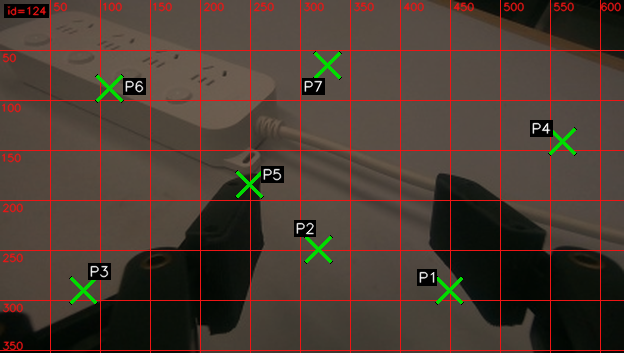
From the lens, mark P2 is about 169 mm away.
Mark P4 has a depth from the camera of 250 mm.
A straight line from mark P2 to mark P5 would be 88 mm long.
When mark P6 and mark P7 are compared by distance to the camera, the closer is mark P6.
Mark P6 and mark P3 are 121 mm apart.
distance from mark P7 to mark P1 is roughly 220 mm
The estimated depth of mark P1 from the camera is 160 mm.
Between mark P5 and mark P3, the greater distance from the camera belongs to mark P3.
